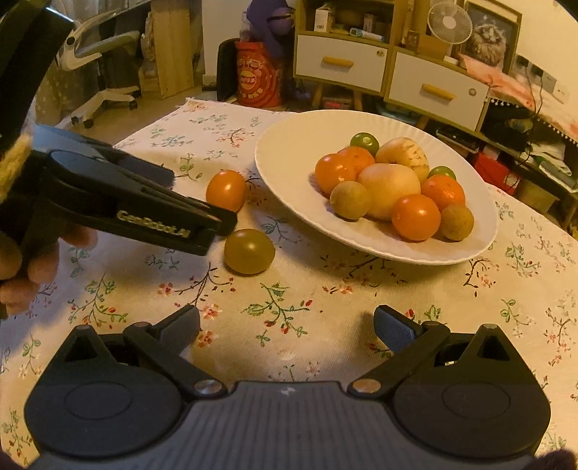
Tell me if the point at (312, 324) is beyond 7 cm from the camera. Reply YES or NO.
=> YES.
Straight-line distance, the point at (470, 80) to the point at (437, 94)?
=> ~14.6 cm.
what depth is the point at (453, 63) at
=> ~68.4 cm.
What is the true 3D distance from the point at (216, 298) to the point at (361, 39)?
=> ~102.0 cm.
